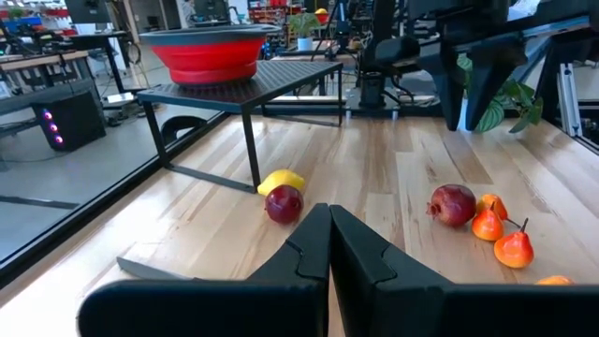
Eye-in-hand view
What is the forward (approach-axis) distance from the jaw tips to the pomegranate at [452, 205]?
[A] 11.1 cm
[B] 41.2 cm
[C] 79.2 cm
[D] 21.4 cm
D

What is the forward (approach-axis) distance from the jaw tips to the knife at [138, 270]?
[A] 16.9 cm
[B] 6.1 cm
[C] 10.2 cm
A

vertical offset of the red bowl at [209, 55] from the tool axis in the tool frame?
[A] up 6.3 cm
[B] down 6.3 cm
A

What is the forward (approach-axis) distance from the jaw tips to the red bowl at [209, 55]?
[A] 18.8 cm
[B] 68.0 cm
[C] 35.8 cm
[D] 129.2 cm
C

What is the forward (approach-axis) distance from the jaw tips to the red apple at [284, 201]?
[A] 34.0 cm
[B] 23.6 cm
B

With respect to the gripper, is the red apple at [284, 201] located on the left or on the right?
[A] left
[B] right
A

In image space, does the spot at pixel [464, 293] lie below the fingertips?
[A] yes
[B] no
A

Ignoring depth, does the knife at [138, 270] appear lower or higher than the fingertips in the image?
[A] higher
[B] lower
B

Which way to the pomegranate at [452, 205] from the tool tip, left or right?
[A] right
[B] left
A

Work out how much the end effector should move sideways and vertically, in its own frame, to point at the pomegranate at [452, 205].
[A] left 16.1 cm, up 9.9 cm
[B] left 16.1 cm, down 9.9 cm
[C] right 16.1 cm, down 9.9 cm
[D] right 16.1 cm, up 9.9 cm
C

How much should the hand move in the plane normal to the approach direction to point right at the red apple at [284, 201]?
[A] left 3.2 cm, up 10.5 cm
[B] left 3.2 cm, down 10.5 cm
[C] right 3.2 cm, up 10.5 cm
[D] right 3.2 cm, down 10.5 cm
B

